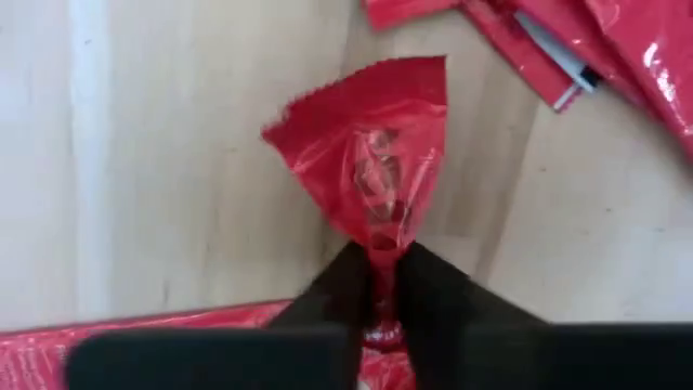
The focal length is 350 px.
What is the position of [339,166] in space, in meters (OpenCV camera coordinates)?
(-0.002, -0.007, 0.086)

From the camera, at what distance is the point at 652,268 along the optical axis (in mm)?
100

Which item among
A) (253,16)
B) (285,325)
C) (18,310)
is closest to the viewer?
(285,325)

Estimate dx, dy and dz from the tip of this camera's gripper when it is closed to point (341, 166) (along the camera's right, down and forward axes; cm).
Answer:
(-1.2, -2.6, -2.3)

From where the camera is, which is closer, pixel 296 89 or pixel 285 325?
pixel 285 325

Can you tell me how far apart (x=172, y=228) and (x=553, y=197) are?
105 millimetres

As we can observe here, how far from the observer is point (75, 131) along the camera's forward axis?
0.296ft

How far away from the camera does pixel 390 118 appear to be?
0.085 metres

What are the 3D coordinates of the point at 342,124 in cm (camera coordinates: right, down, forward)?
(-0.1, -1.8, 8.6)

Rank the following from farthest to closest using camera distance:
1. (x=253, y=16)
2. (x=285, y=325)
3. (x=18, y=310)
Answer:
(x=18, y=310)
(x=253, y=16)
(x=285, y=325)

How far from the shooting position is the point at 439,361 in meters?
0.069

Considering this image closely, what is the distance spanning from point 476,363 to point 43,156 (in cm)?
11.3

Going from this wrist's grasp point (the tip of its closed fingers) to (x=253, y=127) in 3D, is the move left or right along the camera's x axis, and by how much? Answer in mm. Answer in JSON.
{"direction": "left", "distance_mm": 34}

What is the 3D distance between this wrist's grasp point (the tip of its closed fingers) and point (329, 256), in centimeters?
1.7

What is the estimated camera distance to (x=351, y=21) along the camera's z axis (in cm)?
8.4

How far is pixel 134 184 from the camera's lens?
9.4cm

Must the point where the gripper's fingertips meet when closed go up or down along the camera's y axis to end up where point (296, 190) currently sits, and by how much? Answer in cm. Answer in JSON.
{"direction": "up", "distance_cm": 2.0}

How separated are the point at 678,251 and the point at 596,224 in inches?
1.02

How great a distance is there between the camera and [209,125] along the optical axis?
90mm

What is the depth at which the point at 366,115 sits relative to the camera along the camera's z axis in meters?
0.086

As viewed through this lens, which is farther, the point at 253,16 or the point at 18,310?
the point at 18,310

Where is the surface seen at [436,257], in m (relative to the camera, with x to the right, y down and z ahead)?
(0.023, 0.015, 0.088)

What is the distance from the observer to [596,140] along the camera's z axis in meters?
0.091

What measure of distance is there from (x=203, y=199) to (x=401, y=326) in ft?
0.206

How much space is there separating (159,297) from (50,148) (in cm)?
4.9

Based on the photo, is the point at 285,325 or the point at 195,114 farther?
the point at 195,114

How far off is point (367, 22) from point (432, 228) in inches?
2.20
